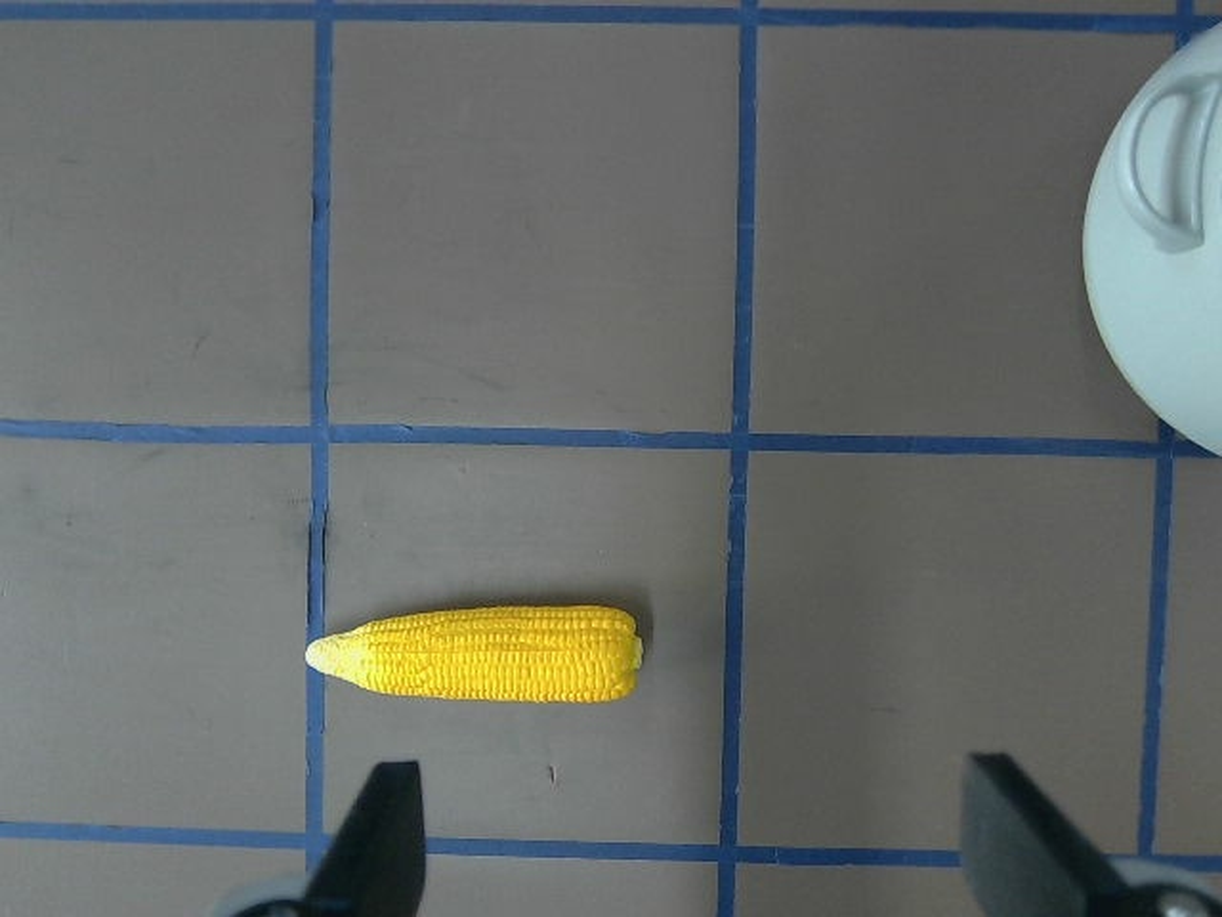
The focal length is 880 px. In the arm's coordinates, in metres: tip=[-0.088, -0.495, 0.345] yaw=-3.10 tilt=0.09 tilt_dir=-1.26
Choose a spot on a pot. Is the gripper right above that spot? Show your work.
Pot: pixel (1163, 287)
Going straight down, the gripper lands at: (653, 550)
Error right in the image ~ 0.232 m
Error up in the image ~ 0.129 m
Image right, in the arm's axes = (cos(yaw), sin(yaw)) = (cos(-3.10), sin(-3.10)) = (-0.999, -0.042)
Image up, in the arm's axes = (-sin(yaw), cos(yaw)) = (0.042, -0.999)
Move = error right * image right + error up * image up = 0.232 * (-0.999, -0.042) + 0.129 * (0.042, -0.999) = (-0.226, -0.139) m
Goal = tip + move = (-0.088, -0.495) + (-0.226, -0.139) = (-0.314, -0.634) m
Length of the move = sqrt((-0.226)**2 + (-0.139)**2) = 0.265 m
Lined up (within 0.02 m)? 0.265 >= 0.02, so no
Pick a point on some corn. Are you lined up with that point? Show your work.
Corn: pixel (476, 654)
Going straight down, the gripper lands at: (653, 550)
Error right in the image ~ -0.094 m
Error up in the image ~ -0.049 m
Image right, in the arm's axes = (cos(yaw), sin(yaw)) = (cos(-3.10), sin(-3.10)) = (-0.999, -0.042)
Image up, in the arm's axes = (-sin(yaw), cos(yaw)) = (0.042, -0.999)
Move = error right * image right + error up * image up = -0.094 * (-0.999, -0.042) + (-0.049) * (0.042, -0.999) = (0.092, 0.053) m
Goal = tip + move = (-0.088, -0.495) + (0.092, 0.053) = (0.004, -0.442) m
Length of the move = sqrt(0.092**2 + 0.053**2) = 0.106 m
Lined up (within 0.02 m)? 0.106 >= 0.02, so no
